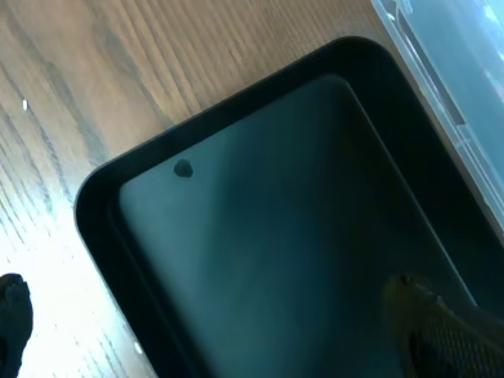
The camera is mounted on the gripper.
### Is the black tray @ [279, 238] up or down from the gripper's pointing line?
down

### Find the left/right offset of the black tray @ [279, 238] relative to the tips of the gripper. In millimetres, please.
right: 46

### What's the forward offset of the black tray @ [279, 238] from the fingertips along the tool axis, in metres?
0.132

